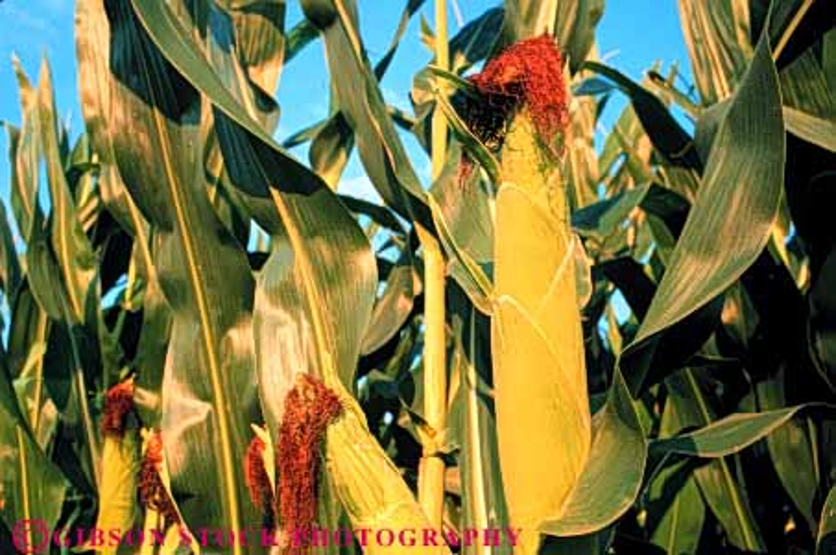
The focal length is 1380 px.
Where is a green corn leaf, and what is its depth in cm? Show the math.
Pixel: (715, 203)
Opposite edges: (641, 388), (766, 45)
Span in the image = sqrt((766 - 641)**2 + (388 - 45)**2) = 365 px
Real span ~ 19.6 cm
Distance = focal length * real span / span in the image = 1380 * 19.6 / 365 = 74.1 cm
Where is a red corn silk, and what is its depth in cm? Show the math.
Pixel: (301, 456)
Opposite edges: (290, 552), (310, 377)
Span in the image = sqrt((310 - 290)**2 + (552 - 377)**2) = 176 px
Real span ~ 9.7 cm
Distance = focal length * real span / span in the image = 1380 * 9.7 / 176 = 76.1 cm
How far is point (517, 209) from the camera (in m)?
0.738
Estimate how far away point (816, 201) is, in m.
0.959
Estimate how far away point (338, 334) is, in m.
0.870
